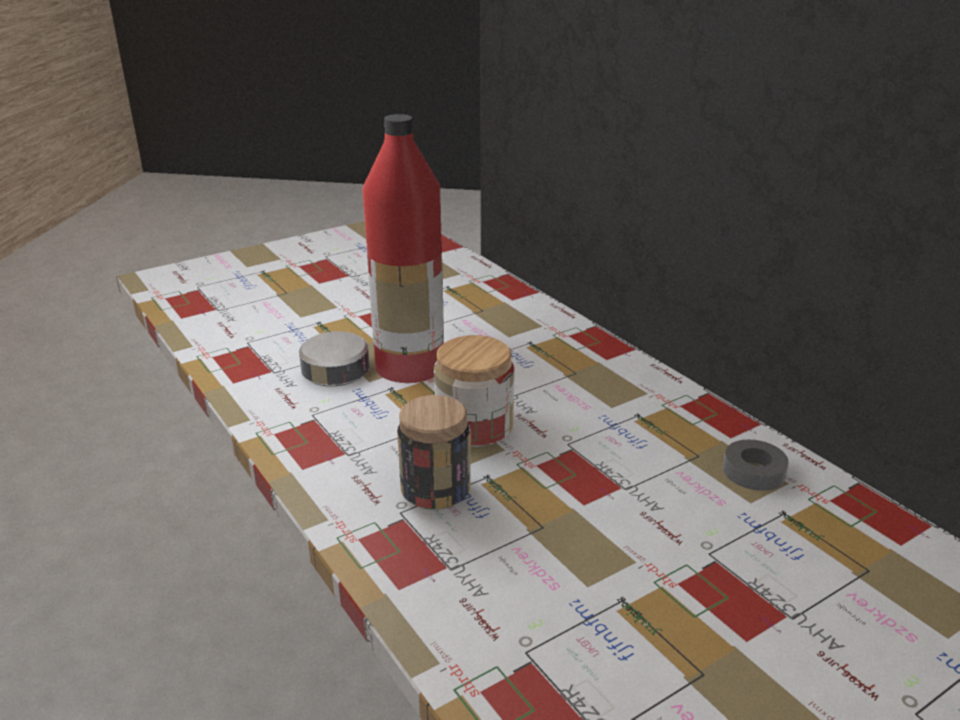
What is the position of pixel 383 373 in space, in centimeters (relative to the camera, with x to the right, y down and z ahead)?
(-11.9, 1.7, 107.5)

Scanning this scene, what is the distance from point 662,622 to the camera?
2.404 ft

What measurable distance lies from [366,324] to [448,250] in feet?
0.924

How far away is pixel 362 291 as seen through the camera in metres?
1.295

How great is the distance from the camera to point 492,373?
35.76 inches

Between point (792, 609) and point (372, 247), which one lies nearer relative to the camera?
point (792, 609)

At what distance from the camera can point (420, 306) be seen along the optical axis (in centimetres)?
102.1

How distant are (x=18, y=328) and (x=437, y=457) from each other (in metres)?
2.848

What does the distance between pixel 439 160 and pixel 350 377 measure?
3.507 meters

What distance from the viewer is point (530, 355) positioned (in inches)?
44.36

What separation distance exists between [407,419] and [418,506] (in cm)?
9.2

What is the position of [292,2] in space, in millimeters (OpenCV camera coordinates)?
(-890, -1696, 4150)

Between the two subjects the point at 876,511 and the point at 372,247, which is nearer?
the point at 876,511

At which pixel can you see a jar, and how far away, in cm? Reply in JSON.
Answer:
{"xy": [434, 452], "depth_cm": 81.9}

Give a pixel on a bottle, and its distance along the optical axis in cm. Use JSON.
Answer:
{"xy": [404, 257], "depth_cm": 98.5}

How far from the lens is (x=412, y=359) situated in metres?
1.052

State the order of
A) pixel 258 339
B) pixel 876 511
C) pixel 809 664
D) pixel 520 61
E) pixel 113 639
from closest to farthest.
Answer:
pixel 809 664, pixel 876 511, pixel 258 339, pixel 520 61, pixel 113 639

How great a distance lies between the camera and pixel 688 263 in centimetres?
125.9

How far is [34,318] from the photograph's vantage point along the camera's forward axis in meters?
3.221
